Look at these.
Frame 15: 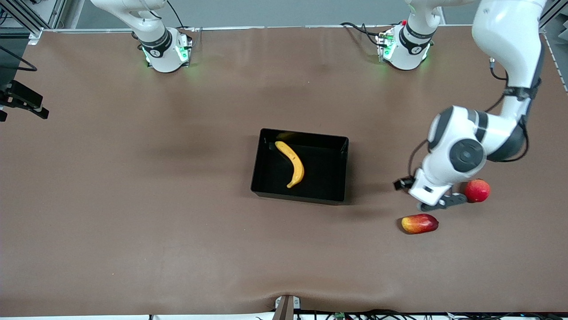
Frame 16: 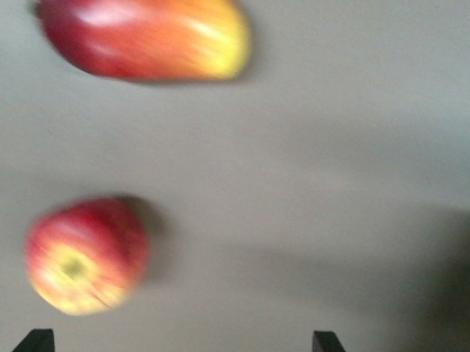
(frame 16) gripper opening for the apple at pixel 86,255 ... 3 inches.
